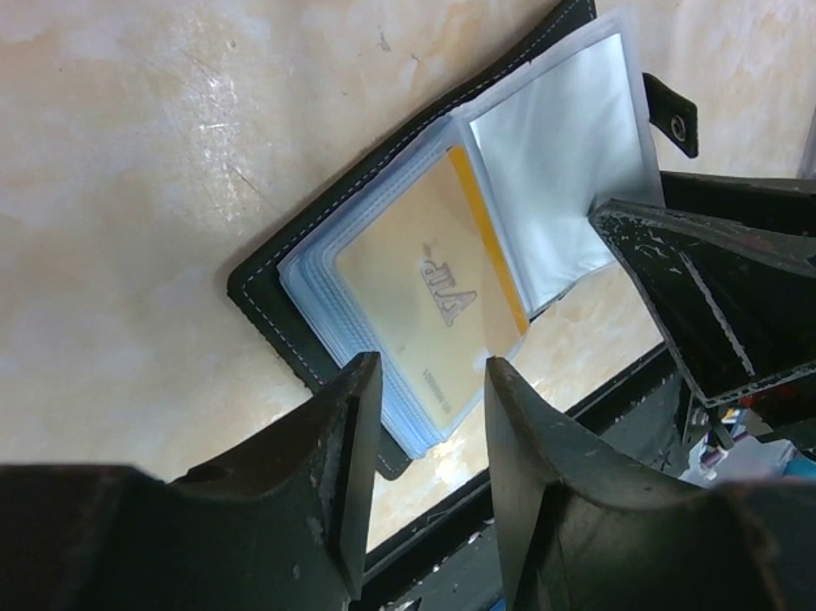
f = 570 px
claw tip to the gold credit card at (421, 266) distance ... 1.4 inches
